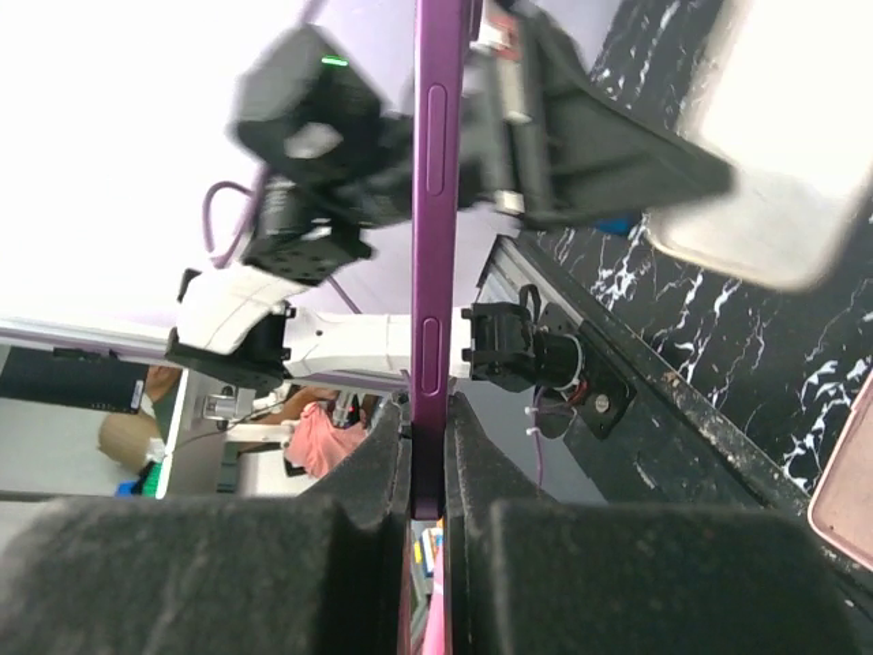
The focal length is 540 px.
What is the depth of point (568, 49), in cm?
25.2
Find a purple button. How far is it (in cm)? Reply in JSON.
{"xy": [438, 98], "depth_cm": 9.0}
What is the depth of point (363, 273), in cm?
83.4
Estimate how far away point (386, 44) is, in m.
0.679
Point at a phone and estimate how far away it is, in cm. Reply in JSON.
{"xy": [774, 105], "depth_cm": 21.1}
